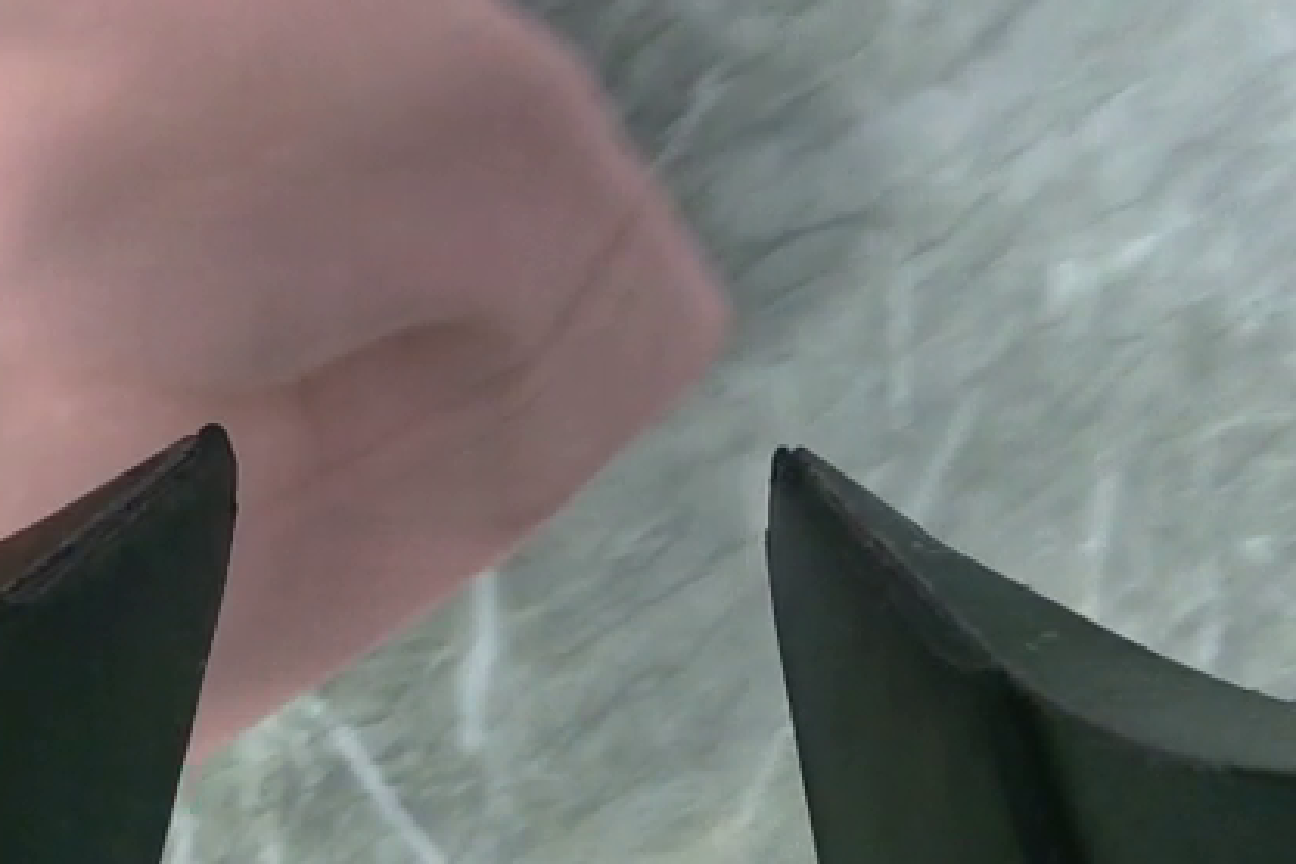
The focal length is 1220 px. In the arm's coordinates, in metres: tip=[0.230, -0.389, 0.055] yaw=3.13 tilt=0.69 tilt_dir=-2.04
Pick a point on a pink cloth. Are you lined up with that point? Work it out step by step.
Pink cloth: pixel (29, 122)
Spot straight below the gripper: (432, 388)
Error right in the image ≈ -0.051 m
Error up in the image ≈ 0.040 m
Image right, in the arm's axes = (cos(yaw), sin(yaw)) = (cos(3.13), sin(3.13)) = (-1.000, 0.012)
Image up, in the arm's axes = (-sin(yaw), cos(yaw)) = (-0.012, -1.000)
Move = error right * image right + error up * image up = -0.051 * (-1.000, 0.012) + 0.040 * (-0.012, -1.000) = (0.051, -0.041) m
Target = tip + move = (0.230, -0.389) + (0.051, -0.041) = (0.281, -0.430) m
Length of the move = sqrt(0.051^2 + (-0.041)^2) = 0.065 m
Lined up (within 0.02 m)? 0.065 >= 0.02, so no
